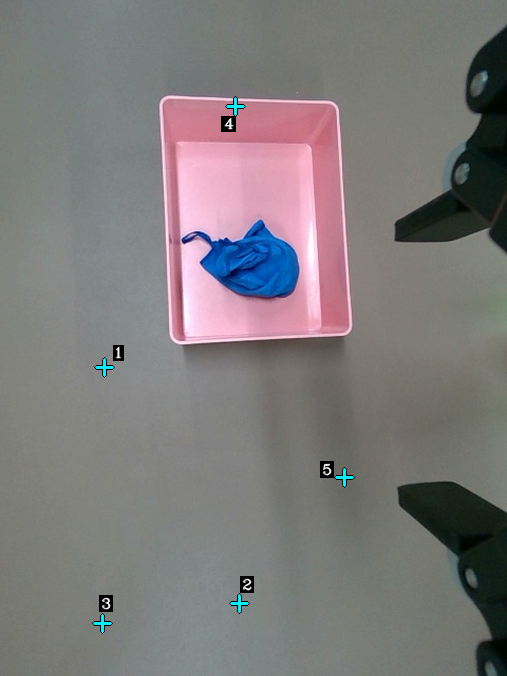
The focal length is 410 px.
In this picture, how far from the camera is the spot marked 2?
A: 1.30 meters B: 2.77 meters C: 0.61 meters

C

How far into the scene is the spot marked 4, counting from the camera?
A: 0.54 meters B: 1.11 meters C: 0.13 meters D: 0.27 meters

A

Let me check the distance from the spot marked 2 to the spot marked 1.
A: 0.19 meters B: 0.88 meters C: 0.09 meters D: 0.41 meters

D

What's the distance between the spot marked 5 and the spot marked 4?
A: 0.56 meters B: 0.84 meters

A

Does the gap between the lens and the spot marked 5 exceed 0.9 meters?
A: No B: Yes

A

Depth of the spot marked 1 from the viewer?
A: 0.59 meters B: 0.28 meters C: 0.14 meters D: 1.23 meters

A

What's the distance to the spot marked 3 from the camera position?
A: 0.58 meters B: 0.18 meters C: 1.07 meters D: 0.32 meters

A

